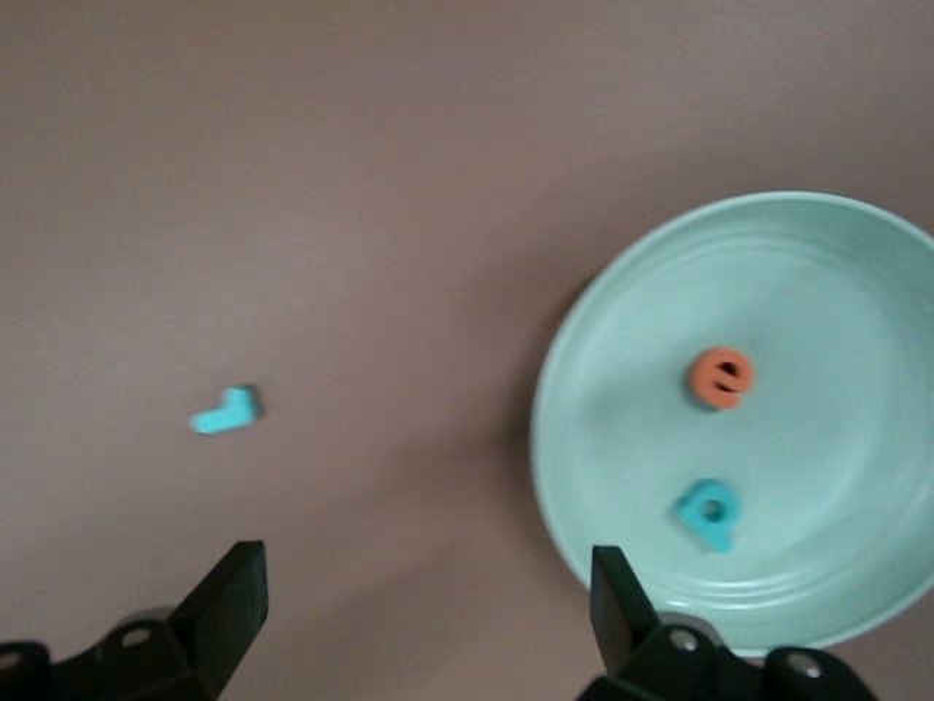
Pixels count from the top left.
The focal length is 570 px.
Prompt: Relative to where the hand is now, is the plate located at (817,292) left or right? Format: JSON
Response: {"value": "right"}

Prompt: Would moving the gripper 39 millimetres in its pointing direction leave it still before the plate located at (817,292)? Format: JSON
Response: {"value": true}

